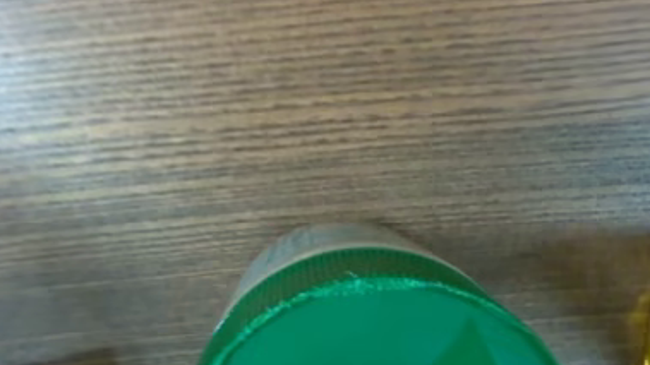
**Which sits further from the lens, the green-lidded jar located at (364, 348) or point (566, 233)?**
point (566, 233)

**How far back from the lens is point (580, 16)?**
168 mm

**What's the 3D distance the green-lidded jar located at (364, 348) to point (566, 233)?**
116 mm

